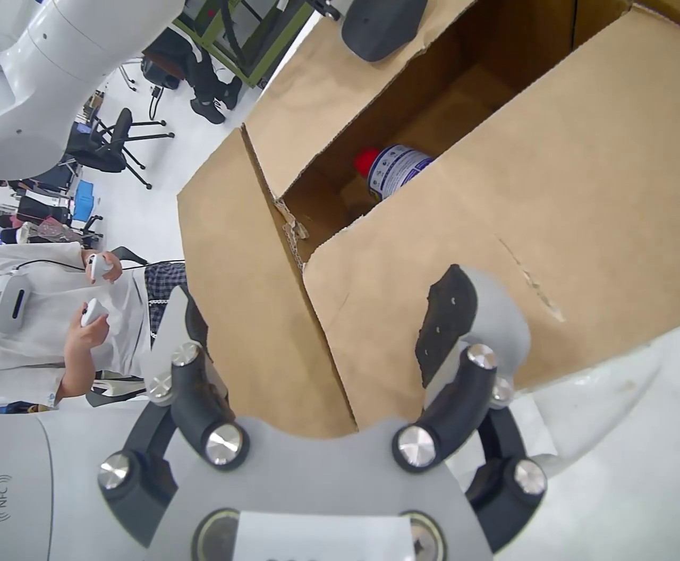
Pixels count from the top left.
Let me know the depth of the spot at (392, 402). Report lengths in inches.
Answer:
about 5.2 in
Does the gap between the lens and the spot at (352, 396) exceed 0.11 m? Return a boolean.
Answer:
true
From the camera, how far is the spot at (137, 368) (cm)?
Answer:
about 73.4 cm
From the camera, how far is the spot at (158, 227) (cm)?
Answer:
about 223.8 cm
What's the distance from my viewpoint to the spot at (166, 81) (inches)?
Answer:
about 90.2 in
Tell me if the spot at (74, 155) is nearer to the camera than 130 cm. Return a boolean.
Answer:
false
